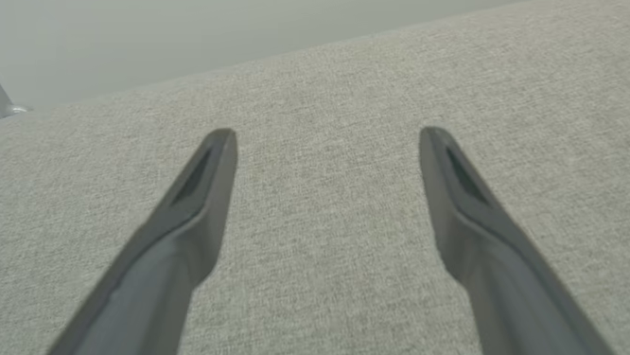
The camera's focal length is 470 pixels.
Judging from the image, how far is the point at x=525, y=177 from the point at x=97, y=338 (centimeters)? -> 18.2cm
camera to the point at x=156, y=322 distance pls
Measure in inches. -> 2.8in
